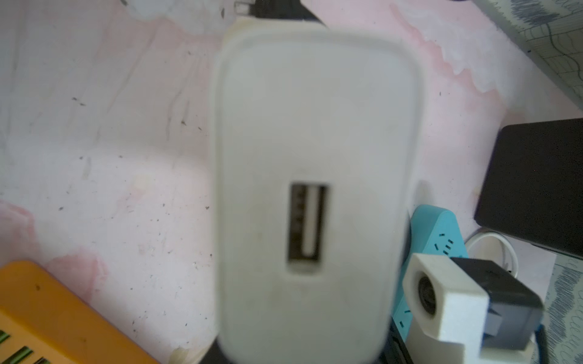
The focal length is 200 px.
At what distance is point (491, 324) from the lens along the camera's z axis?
0.297 feet

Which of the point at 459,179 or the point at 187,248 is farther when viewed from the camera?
the point at 459,179

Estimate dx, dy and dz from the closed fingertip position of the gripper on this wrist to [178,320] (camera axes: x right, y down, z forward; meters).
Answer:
(-0.080, 0.048, 0.054)

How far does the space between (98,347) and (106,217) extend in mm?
70

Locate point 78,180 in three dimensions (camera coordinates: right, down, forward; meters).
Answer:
(-0.123, 0.002, 0.120)

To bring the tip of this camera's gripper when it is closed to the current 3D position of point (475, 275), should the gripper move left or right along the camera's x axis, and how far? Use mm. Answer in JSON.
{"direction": "right", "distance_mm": 93}

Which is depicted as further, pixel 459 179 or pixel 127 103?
pixel 459 179

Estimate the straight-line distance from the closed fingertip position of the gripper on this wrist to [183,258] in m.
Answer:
0.09

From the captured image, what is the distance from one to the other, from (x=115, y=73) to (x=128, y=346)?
16.3 centimetres

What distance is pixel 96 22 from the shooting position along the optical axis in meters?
0.11

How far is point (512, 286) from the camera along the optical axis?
0.10 m

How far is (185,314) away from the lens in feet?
0.50

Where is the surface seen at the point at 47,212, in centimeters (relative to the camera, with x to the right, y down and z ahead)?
(-13.7, 1.9, 11.6)

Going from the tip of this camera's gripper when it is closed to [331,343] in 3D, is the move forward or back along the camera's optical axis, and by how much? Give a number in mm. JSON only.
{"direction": "back", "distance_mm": 48}

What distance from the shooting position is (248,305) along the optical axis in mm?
46

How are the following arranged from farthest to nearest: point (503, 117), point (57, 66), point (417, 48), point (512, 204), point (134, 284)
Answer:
point (503, 117)
point (512, 204)
point (417, 48)
point (134, 284)
point (57, 66)

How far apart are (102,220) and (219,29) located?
13.8 cm

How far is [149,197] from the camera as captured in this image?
0.441 feet

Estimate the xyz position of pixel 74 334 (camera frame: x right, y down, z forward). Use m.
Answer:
(-0.115, 0.080, 0.110)

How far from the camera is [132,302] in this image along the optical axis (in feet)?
0.45

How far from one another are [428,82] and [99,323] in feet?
1.13

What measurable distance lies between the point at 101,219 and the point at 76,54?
89 mm

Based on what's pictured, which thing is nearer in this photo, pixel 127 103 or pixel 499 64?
pixel 127 103

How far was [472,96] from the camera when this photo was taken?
26.1 cm

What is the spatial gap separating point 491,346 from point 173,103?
20.9 centimetres

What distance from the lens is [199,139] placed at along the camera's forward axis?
0.464 feet

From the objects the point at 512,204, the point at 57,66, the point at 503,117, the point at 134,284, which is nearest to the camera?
the point at 57,66
